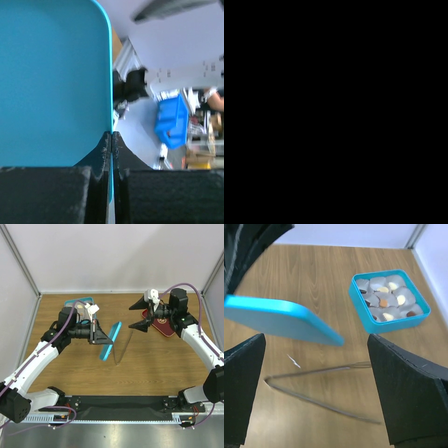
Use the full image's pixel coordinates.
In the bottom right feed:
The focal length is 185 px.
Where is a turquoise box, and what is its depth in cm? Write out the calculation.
Pixel: (397, 324)
Opposite edges: (354, 306), (420, 293)
Span in pixels = sqrt((420 - 354)**2 + (306 - 293)**2) = 67 px
True span ~ 20.9 cm
Distance = focal length * true span / span in pixels = 185 * 20.9 / 67 = 57.7 cm
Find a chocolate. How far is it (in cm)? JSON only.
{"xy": [383, 303], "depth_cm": 59.4}
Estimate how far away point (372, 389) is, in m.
0.47
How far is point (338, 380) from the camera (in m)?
0.48
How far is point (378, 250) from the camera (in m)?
0.82
